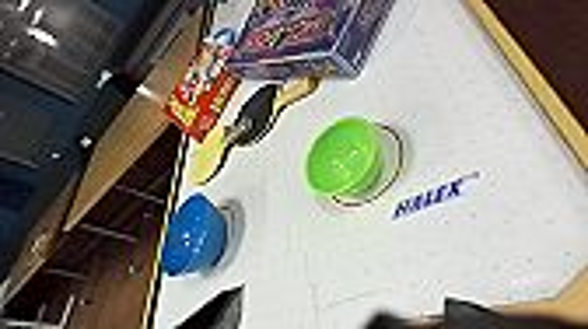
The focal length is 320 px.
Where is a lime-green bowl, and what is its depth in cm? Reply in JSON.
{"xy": [344, 159], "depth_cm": 45.2}
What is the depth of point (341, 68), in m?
0.51
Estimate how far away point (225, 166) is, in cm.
72.5
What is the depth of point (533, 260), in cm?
26.2
